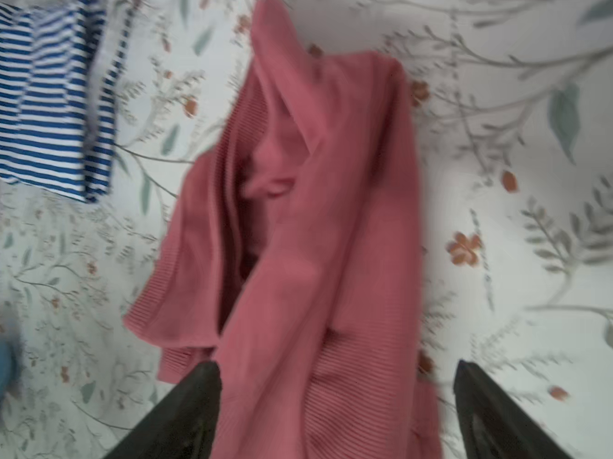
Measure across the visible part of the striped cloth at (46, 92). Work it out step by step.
Actual size: about 17.3 cm
Edges: (28, 183), (65, 1)
Size in the image = sqrt((65 - 28)^2 + (183 - 1)^2) = 186 px
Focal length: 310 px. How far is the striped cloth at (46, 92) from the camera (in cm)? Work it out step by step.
Distance = focal length * actual size / size in the image = 310 * 17.3 / 186 = 28.8 cm
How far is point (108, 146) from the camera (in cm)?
30.2
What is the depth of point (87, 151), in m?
0.30
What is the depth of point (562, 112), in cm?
14.0
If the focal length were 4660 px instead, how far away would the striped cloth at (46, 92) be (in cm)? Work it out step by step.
Distance = focal length * actual size / size in the image = 4660 * 17.3 / 186 = 433.4 cm
